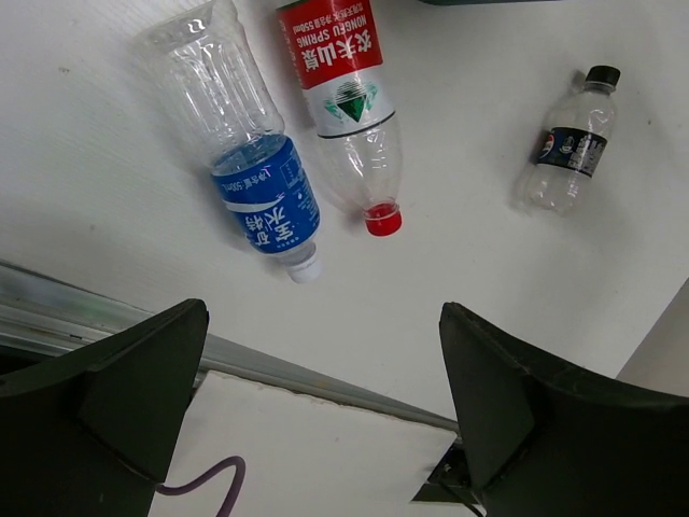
[request] Where along the depth axis is the point at (345, 220), counting from the camera?
[reply] 0.398 meters, roughly.
[request] Camera distance of the point at (272, 243)?
[reply] Looks like 0.312 meters.
[request] For the point at (453, 214) and the point at (31, 79), whose distance to the camera is larger?
[reply] The point at (453, 214) is deeper.
[request] Looking at this photo, what's the depth of the point at (62, 130)?
[reply] Looks like 0.275 meters.
[request] Does the point at (387, 107) fall at a range of less than 0.6 meters from the camera? Reply YES or NO.
[reply] YES
[request] Length of the straight line joining the point at (272, 243) and the point at (387, 107)?
[reply] Somewhere around 0.130 meters.
[request] Estimate depth: the point at (440, 159).
[reply] Its depth is about 0.421 meters.
